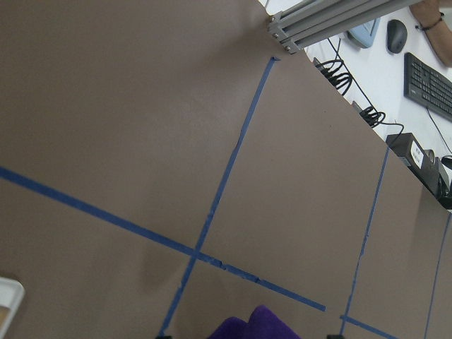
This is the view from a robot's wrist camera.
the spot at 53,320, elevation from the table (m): 0.000
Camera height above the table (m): 0.384
